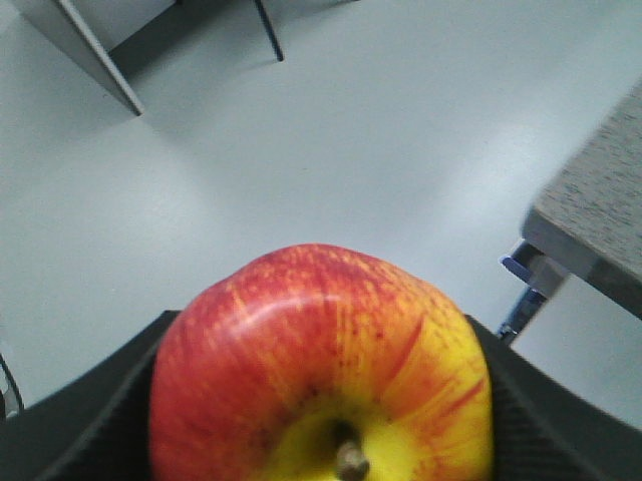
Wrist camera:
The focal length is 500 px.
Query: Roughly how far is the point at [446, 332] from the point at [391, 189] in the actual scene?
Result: 49.0 in
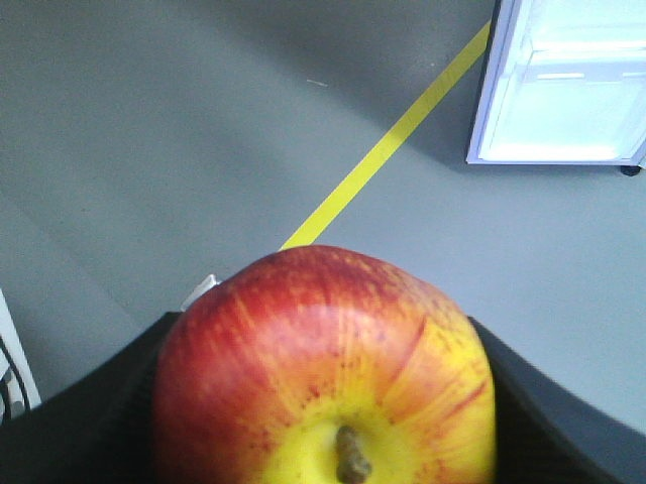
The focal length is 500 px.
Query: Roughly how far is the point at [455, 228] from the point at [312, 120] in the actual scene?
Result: 20.5 in
